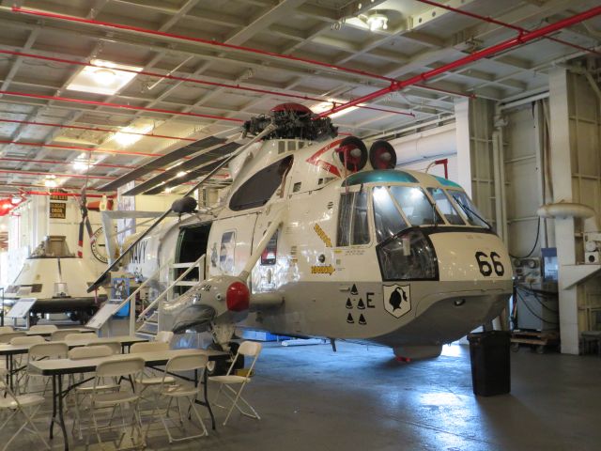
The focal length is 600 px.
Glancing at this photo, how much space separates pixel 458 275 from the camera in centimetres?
641

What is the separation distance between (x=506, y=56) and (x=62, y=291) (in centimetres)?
1304

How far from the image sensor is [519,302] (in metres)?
12.0

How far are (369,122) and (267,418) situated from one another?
10129 millimetres

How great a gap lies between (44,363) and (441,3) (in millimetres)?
7055

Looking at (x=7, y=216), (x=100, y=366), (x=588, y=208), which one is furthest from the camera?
(x=7, y=216)

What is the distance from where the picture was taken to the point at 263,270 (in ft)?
27.1

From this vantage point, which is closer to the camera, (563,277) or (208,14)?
(208,14)

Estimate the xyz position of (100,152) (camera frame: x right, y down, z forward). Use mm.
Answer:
(-5485, -2000, 16531)

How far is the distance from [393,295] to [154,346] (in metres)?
2.64

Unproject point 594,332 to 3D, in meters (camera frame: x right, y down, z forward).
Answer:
(5.18, 1.87, 10.58)

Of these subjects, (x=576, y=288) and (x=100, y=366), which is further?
(x=576, y=288)

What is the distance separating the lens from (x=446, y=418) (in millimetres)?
6125

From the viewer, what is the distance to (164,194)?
72.3 ft

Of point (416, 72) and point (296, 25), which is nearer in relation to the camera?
point (296, 25)

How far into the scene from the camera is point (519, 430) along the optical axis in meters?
5.62

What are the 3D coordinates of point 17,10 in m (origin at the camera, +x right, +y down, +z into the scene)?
(-3.72, -2.82, 7.91)

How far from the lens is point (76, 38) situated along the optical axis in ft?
31.4

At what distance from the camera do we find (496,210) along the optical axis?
12844 mm

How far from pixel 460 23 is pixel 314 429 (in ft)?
22.1

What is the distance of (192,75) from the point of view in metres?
11.1

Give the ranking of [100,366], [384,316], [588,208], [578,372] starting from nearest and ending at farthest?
1. [100,366]
2. [384,316]
3. [578,372]
4. [588,208]

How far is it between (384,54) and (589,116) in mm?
4244
